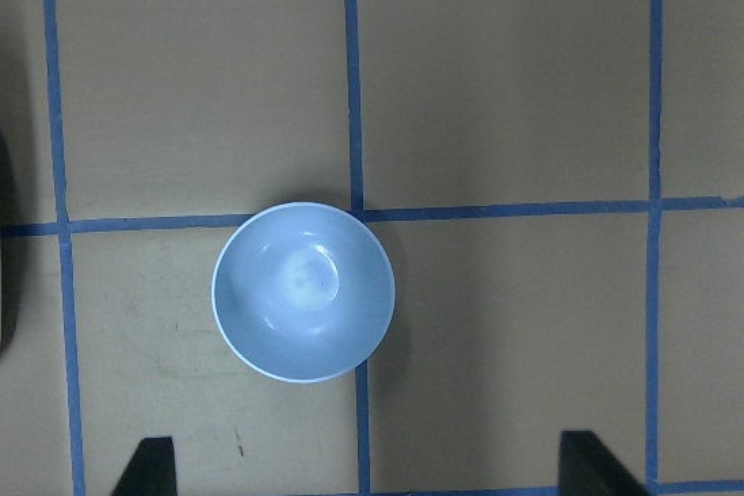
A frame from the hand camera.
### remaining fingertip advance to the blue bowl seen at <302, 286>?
35.6cm

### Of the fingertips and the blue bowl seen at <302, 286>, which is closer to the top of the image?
the blue bowl seen at <302, 286>

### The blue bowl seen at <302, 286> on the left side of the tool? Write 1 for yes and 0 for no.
1

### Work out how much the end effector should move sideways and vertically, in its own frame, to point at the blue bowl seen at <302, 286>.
left by 2.4cm, down by 3.6cm

